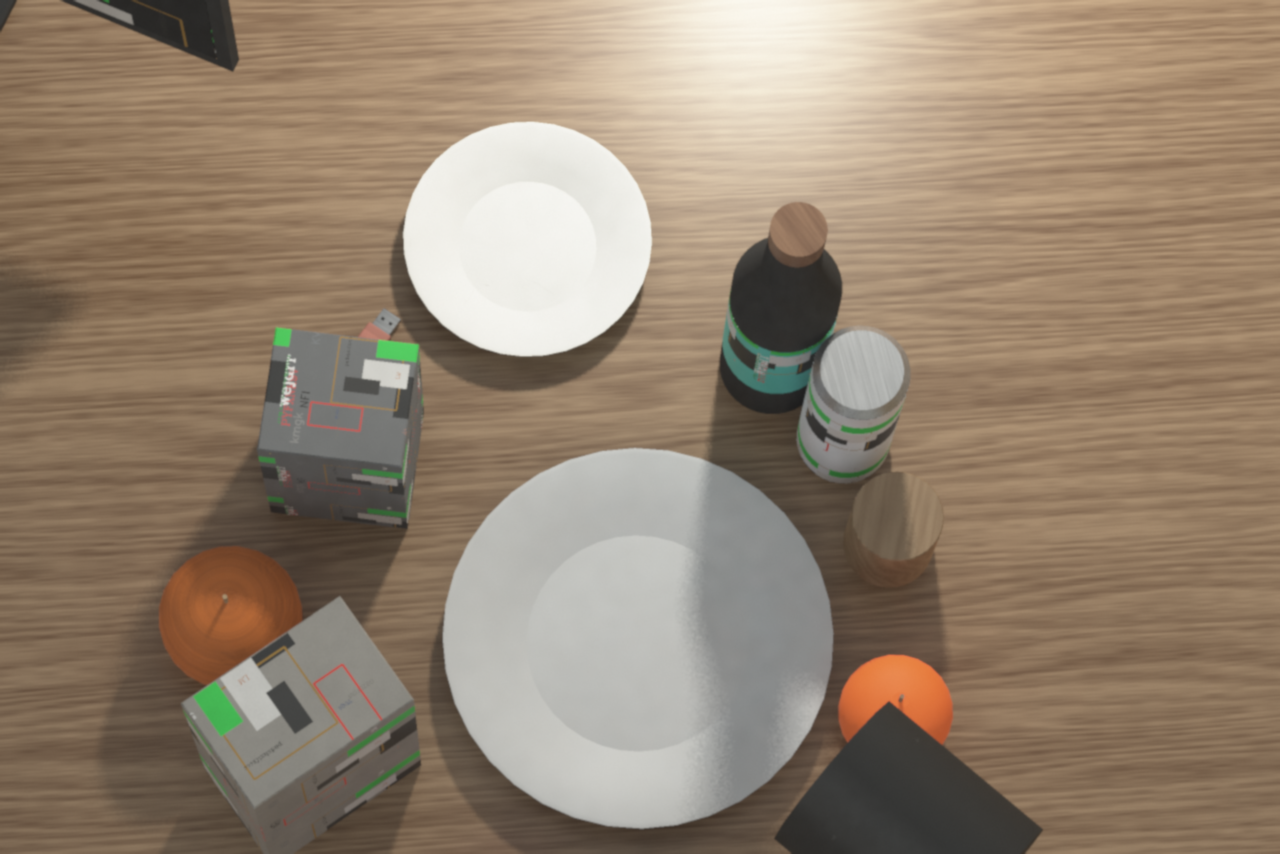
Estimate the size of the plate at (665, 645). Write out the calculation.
Real span ≈ 21.6 cm
Edges: (449, 591), (826, 685)
Span in pixels = √((826 − 449)² + (685 − 591)²) = 389 px
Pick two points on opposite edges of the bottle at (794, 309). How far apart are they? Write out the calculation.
Real span ≈ 5.8 cm
Edges: (729, 298), (836, 317)
Span in pixels = √((836 − 729)² + (317 − 298)²) = 109 px
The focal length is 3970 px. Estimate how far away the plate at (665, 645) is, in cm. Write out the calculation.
Distance from the camera = focal length × real span / span in pixels = 3970 × 21.6 / 389 = 220.4 cm
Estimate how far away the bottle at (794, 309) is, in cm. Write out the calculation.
Distance from the camera = focal length × real span / span in pixels = 3970 × 5.8 / 109 = 211.2 cm
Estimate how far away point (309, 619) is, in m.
2.053
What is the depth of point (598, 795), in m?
2.183
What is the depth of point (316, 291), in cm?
227.8
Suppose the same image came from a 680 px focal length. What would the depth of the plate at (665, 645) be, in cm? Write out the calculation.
Distance from the camera = focal length × real span / span in pixels = 680 × 21.6 / 389 = 37.8 cm
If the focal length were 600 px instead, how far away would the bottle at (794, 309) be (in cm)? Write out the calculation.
Distance from the camera = focal length × real span / span in pixels = 600 × 5.8 / 109 = 31.9 cm
